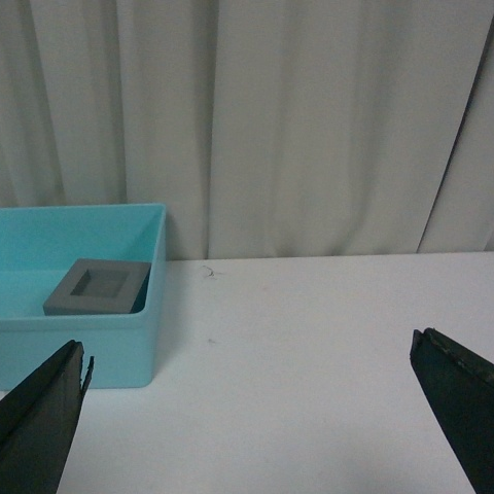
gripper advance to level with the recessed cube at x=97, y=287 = 30 cm.
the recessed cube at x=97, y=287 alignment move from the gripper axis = Left: 12 cm, down: 19 cm.
